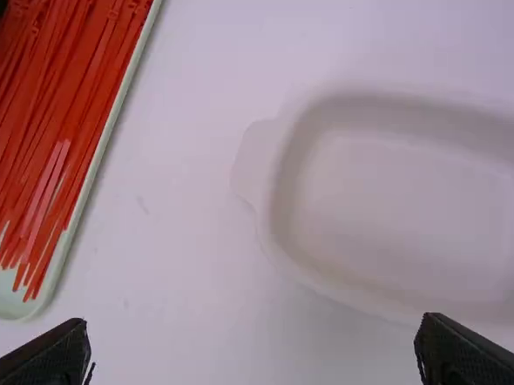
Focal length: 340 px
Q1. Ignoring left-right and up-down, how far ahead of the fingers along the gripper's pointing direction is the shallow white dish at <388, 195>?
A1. 15.7 cm.

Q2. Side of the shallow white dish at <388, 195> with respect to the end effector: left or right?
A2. Right.

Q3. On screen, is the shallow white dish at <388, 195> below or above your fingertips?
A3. Above.

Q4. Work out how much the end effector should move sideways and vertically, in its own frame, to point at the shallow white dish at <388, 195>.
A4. Right by 9.7 cm and down by 2.5 cm.

